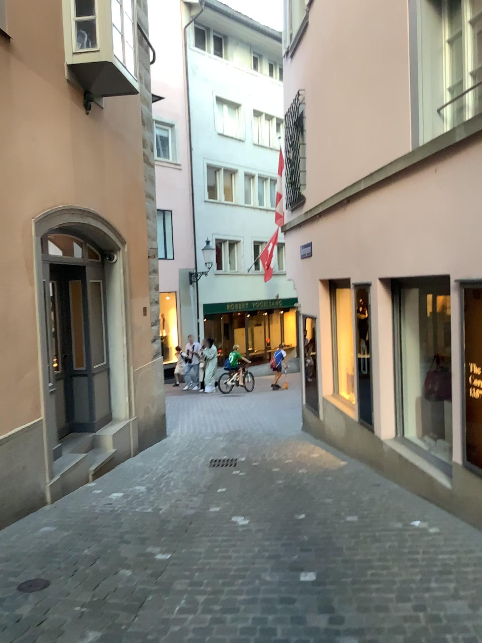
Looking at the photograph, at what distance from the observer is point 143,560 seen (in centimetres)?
356

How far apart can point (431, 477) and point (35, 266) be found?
400 cm

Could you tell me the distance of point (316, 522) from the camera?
13.7ft

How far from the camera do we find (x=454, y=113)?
14.0 ft

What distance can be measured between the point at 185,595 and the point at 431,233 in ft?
10.6

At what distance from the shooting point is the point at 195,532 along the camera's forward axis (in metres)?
4.09

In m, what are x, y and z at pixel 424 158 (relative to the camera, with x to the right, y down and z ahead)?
(1.50, -1.27, 4.34)

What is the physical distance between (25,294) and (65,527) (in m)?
1.96

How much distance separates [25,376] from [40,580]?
1857 millimetres

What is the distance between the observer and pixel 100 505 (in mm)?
4836

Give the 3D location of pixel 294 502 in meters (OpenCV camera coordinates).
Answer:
(0.48, 1.66, 4.74)

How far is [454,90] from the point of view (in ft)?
14.1

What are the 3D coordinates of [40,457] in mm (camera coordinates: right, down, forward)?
(-1761, 1257, 4719)

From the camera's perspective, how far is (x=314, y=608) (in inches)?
112

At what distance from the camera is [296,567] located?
11.0 ft

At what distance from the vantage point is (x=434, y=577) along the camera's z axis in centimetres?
311

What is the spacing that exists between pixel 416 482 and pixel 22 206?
4.33 m
